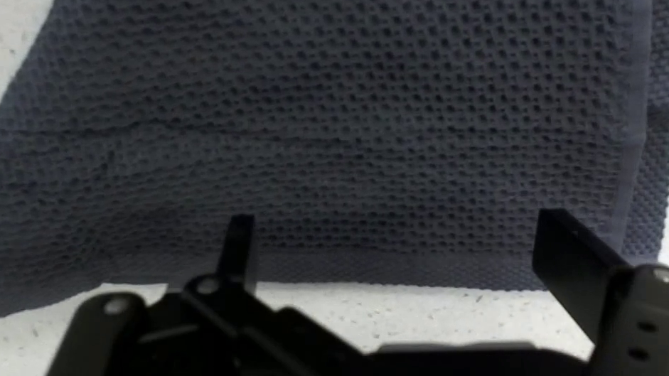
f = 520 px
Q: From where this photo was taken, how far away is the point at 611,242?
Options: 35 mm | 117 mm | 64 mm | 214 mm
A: 214 mm
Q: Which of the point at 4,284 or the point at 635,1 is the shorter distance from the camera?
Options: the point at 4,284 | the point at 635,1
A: the point at 635,1
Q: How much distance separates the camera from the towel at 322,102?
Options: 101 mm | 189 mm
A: 189 mm
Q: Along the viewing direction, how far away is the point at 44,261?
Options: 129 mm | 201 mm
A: 201 mm
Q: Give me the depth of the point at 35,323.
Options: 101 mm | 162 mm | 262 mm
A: 262 mm
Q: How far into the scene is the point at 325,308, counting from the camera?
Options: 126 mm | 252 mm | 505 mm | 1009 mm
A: 252 mm
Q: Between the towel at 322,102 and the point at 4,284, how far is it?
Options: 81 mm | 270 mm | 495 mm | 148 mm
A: 148 mm
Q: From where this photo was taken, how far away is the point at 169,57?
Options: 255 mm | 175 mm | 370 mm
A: 175 mm
